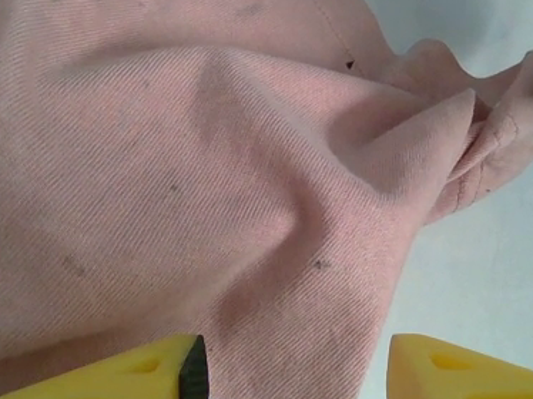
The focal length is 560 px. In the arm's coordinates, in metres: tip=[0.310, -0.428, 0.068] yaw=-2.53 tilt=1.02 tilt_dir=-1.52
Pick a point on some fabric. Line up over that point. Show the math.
Fabric: pixel (130, 123)
Going straight down, the gripper lands at: (168, 364)
Error right in the picture: about -0.016 m
Error up in the picture: about 0.054 m
Picture right, in the arm's axes = (cos(yaw), sin(yaw)) = (cos(-2.53), sin(-2.53)) = (-0.819, -0.574)
Picture up, in the arm's axes = (-sin(yaw), cos(yaw)) = (0.574, -0.819)
Move = error right * picture right + error up * picture up = -0.016 * (-0.819, -0.574) + 0.054 * (0.574, -0.819) = (0.044, -0.035) m
Goal = tip + move = (0.310, -0.428) + (0.044, -0.035) = (0.354, -0.463) m
Distance to move = sqrt(0.044^2 + (-0.035)^2) = 0.056 m
Lined up already (within 0.02 m)? 0.056 >= 0.02, so no
